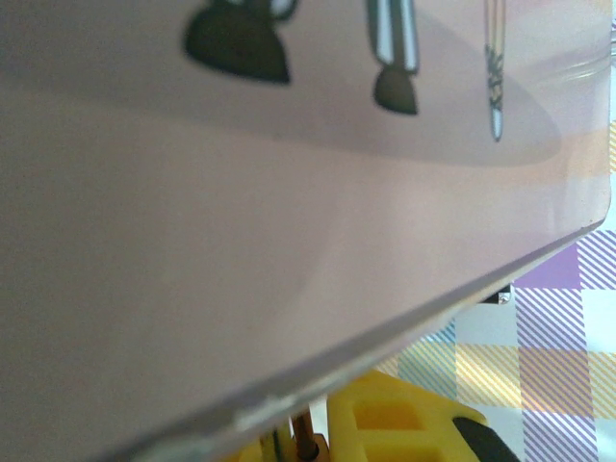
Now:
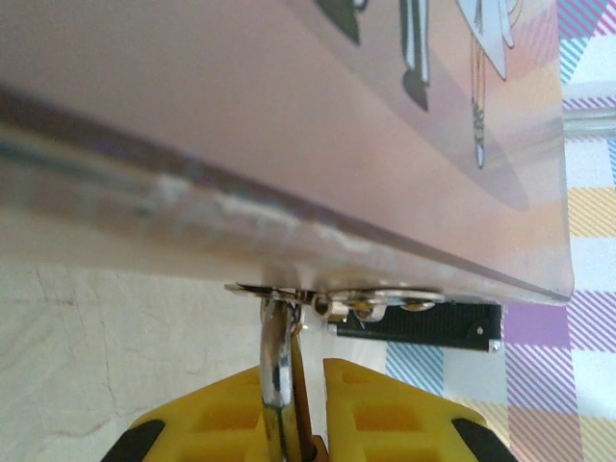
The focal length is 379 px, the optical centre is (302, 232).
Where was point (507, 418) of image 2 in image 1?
[518, 358]
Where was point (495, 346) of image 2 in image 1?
[505, 297]
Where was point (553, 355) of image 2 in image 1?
[564, 298]
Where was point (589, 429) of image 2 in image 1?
[597, 364]
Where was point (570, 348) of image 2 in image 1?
[580, 289]
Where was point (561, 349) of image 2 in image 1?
[571, 291]
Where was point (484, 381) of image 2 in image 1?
[495, 326]
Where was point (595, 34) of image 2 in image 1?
out of view
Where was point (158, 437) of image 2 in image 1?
on the gripper
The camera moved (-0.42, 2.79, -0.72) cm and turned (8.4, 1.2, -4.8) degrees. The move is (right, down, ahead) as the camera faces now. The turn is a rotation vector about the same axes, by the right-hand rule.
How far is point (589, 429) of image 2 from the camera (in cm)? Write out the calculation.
In image 1: (597, 364)
Lens distortion: small
Corrected for the turn = (597, 364) rotated by (-8.4, -1.2, 4.8) degrees = (589, 453)
Parallax in y = 453 − 429 = 24 px
Pixels from centre = 453 − 232 = 221 px
Depth = (focal length × move down − pixels from centre × move ahead) ÷ parallax = (379 × 2.79 − 221 × (-0.72)) ÷ 24 = (1057.41 − (-159.12)) ÷ 24 = 1216.53 ÷ 24 = 50.7 cm
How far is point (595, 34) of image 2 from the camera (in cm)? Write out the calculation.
In image 1: out of view, so can't triangulate
Estimated depth ≈ 51.4 cm
